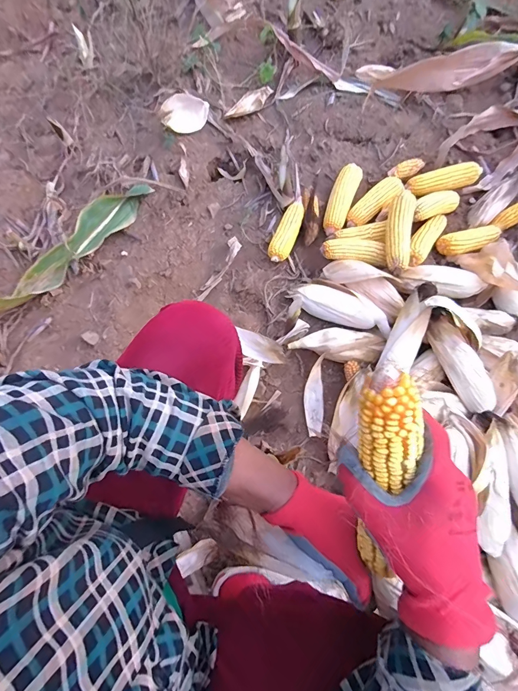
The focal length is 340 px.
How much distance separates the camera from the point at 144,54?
1.068 meters

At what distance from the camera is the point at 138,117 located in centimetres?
107.2

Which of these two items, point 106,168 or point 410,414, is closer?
point 410,414

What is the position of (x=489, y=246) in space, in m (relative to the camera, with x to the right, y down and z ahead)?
(0.574, -0.245, 0.855)

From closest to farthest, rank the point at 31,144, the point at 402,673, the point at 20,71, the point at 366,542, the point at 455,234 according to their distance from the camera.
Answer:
the point at 402,673 → the point at 366,542 → the point at 455,234 → the point at 31,144 → the point at 20,71

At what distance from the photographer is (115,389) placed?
299mm

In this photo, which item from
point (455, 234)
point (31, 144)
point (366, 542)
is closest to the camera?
point (366, 542)

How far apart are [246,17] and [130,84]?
495mm

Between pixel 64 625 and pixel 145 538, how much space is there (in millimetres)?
176

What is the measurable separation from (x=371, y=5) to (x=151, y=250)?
1.224 meters

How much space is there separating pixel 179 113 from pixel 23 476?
1.112m

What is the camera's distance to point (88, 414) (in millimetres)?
268

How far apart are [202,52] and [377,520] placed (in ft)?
4.607

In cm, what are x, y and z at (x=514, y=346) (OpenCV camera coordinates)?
(54.4, 0.2, 73.3)

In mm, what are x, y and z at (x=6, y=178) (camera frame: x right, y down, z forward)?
(-734, -485, 1002)

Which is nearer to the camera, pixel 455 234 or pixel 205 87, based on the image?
pixel 455 234

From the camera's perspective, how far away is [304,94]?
108.7cm

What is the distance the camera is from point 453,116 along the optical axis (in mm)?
1043

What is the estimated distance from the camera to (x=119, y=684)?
0.230 m

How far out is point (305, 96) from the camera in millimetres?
1079

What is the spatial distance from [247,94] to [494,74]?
745 millimetres

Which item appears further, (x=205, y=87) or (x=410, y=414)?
(x=205, y=87)

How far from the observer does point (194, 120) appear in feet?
3.415
